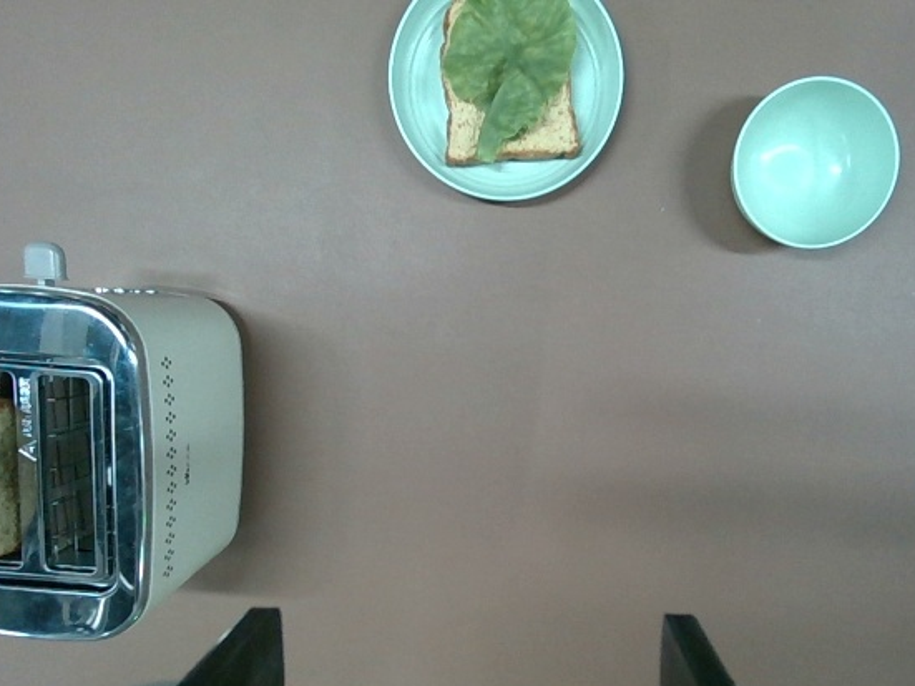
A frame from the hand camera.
- how far is the toaster located at x=115, y=382 in front of gripper along the direction its pointing
No need to be exact. Spell it out.
- twenty-seven centimetres
- I'm aiming for the toaster located at x=115, y=382: left or right from here?
- left
